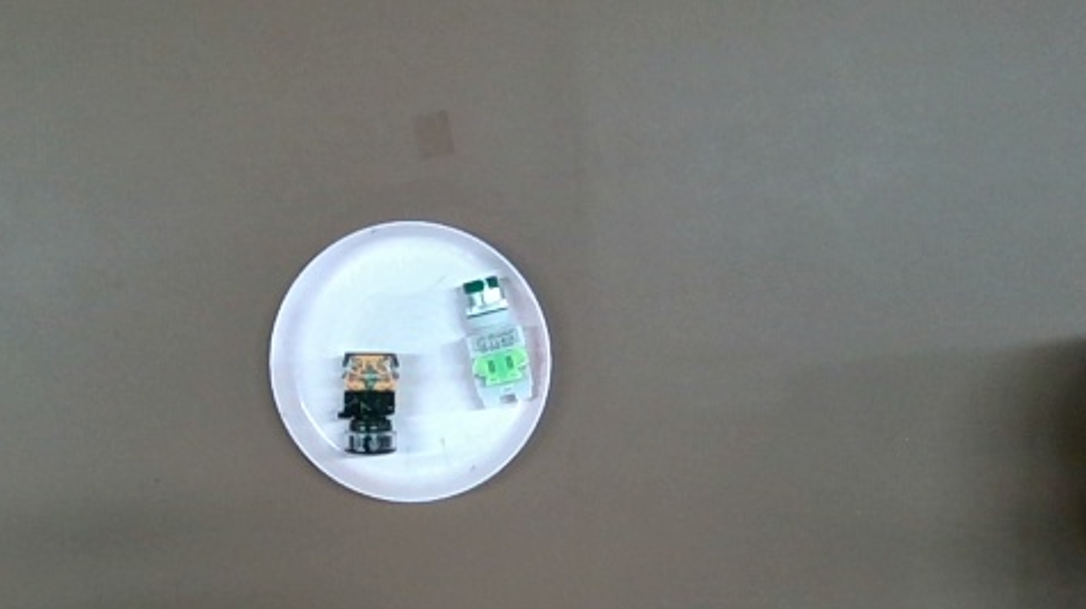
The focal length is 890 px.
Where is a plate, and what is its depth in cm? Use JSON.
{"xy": [384, 290], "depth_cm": 59.4}
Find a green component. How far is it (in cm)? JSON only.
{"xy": [500, 366], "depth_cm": 56.7}
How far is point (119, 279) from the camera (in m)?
0.598
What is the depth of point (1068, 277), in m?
0.583
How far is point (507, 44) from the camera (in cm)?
58.1
